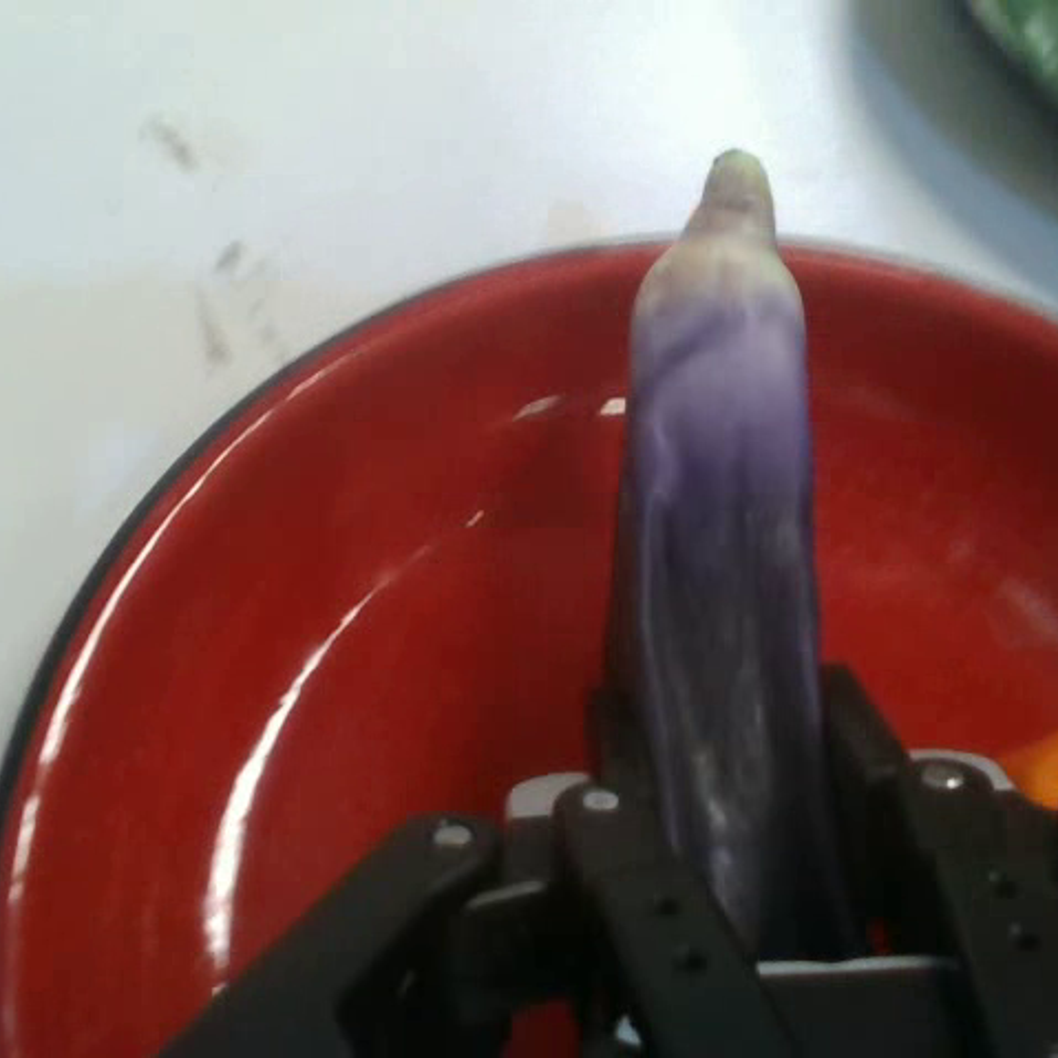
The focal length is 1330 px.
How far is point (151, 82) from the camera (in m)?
0.324
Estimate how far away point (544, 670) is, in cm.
25.6
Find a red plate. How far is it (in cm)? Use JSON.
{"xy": [332, 637], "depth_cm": 25.5}
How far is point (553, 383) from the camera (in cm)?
27.0
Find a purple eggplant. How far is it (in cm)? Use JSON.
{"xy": [714, 566], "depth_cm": 16.9}
